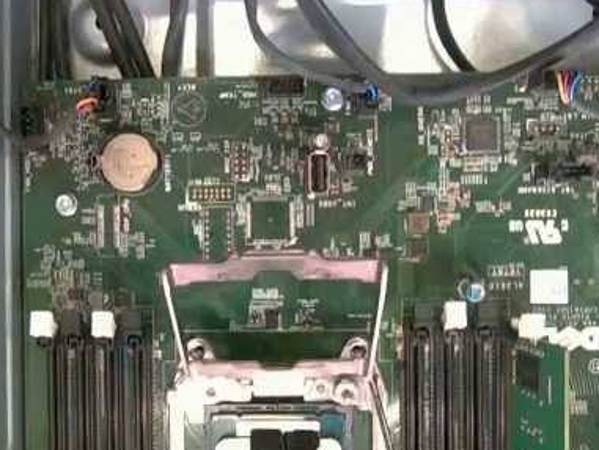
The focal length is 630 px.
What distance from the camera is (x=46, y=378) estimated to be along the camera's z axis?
0.704 ft

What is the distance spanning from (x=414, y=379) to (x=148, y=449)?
95 mm

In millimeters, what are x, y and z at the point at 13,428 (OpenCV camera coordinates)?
(-99, 71, 209)

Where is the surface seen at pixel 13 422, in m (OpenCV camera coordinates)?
(-0.099, 0.069, 0.209)

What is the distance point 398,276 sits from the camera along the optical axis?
22.0 centimetres

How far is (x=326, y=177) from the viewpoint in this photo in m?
0.21

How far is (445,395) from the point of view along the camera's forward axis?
0.716 ft

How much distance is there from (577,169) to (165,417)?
163mm

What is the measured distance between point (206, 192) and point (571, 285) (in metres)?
0.13

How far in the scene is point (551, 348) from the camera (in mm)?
194

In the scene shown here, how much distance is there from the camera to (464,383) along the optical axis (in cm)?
21.8

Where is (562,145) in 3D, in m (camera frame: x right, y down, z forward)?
(0.090, -0.028, 0.223)

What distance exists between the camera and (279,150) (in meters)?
0.22

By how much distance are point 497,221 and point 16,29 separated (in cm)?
18.2

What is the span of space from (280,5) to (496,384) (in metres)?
0.15

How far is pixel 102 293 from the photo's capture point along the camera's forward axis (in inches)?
8.45

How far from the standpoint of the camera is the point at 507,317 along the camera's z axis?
21.9 cm

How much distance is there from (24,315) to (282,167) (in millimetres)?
105
